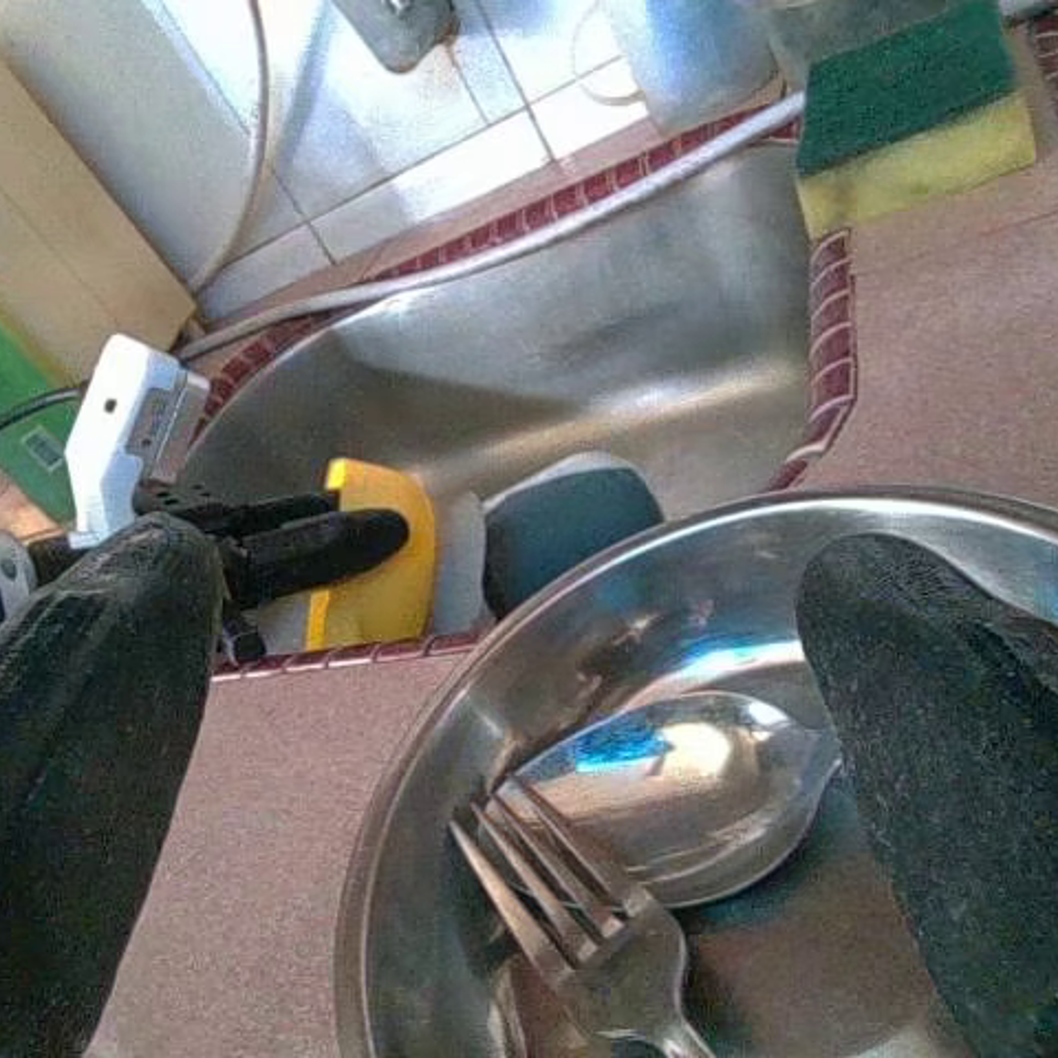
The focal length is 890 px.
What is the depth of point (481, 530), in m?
0.40
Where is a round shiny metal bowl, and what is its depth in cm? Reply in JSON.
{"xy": [803, 964], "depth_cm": 14.1}
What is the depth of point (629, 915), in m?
0.15
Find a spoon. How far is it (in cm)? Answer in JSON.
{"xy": [702, 783], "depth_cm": 15.8}
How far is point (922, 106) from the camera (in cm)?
28.2
